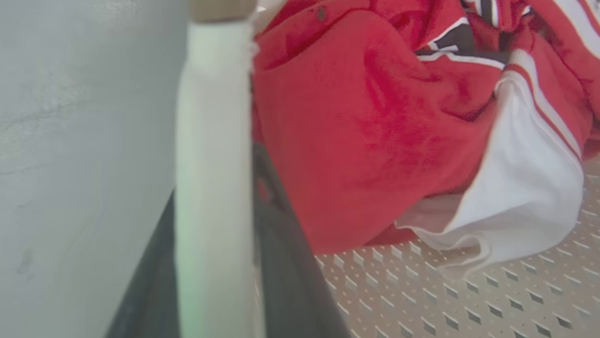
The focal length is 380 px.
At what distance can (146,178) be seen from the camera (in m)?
0.237

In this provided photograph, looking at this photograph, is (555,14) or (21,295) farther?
(21,295)

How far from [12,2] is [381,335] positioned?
0.268m

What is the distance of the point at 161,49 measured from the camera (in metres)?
0.213

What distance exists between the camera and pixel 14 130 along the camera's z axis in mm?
207

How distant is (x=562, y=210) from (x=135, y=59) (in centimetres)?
26.0

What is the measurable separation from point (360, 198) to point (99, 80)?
6.61 inches

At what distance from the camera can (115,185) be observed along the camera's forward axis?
235mm

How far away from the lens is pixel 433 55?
0.198 metres

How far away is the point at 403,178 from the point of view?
203mm

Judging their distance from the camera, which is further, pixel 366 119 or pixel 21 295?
pixel 21 295

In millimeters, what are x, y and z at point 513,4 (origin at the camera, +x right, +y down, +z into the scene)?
(110, -85, 203)

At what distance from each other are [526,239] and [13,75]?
0.310 m

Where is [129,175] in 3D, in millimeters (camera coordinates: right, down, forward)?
(-111, 5, 235)

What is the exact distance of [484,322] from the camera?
0.220 meters

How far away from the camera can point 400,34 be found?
0.191 metres

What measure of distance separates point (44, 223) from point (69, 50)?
117mm

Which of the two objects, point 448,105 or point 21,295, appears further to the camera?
point 21,295

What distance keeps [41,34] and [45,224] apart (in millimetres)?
124

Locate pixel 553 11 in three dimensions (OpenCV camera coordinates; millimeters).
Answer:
(126, -79, 198)

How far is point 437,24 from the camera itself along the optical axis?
7.45 inches
